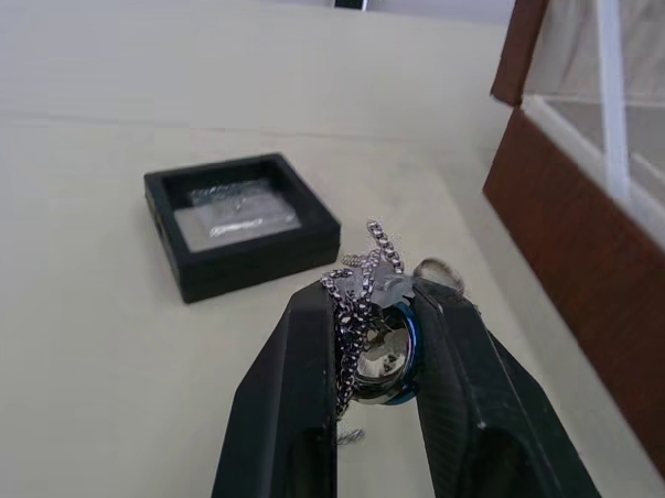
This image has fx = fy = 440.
| distance between the spot at (662, 339) and the spot at (539, 216) (mm) | 78 |
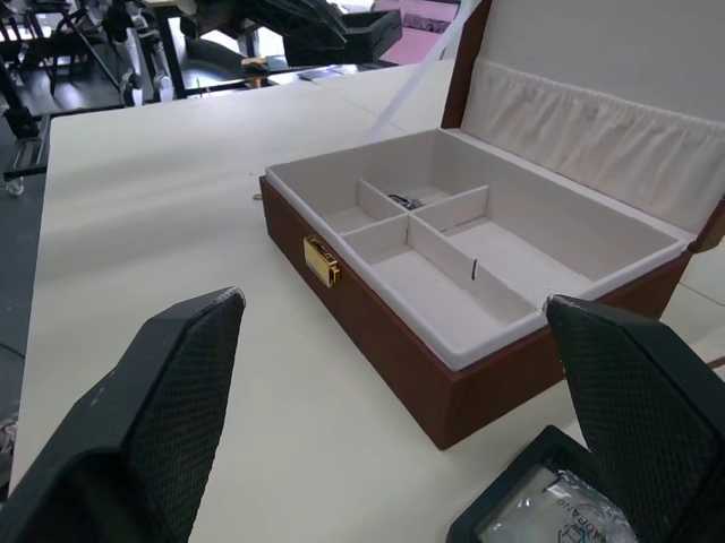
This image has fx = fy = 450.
| distance between the spot at (698, 206) and the shiny gold metal clasp @ (320, 258) (mm) | 216 |
